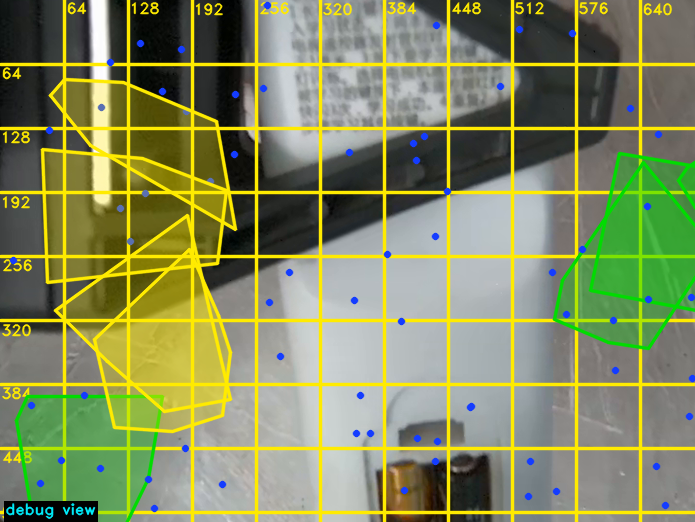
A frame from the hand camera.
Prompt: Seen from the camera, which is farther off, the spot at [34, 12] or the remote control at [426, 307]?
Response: The remote control at [426, 307] sits farther back.

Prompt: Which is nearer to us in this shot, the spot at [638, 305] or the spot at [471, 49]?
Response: The spot at [471, 49], by the look of it.

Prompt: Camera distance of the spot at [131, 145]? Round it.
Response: Roughly 0.08 meters.

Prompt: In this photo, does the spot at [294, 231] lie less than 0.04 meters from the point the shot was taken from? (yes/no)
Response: No.

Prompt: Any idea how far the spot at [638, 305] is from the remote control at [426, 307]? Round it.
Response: Roughly 0.18 meters in a straight line.

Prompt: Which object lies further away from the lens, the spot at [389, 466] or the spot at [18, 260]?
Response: It would be the spot at [389, 466].

